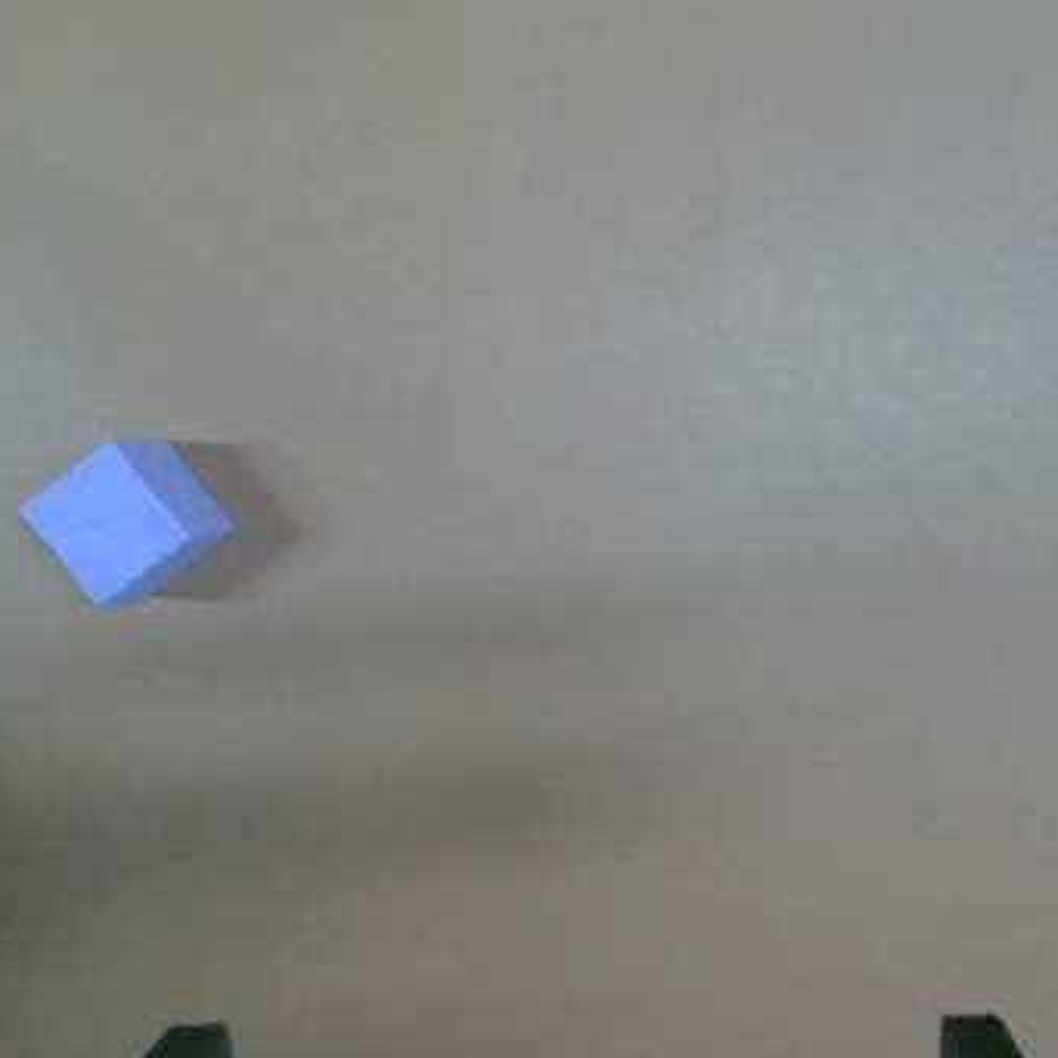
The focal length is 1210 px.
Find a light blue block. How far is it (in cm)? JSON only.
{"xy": [128, 516], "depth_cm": 55.8}
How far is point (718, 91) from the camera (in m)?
0.595
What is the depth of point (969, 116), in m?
0.594
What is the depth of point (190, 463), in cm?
61.8
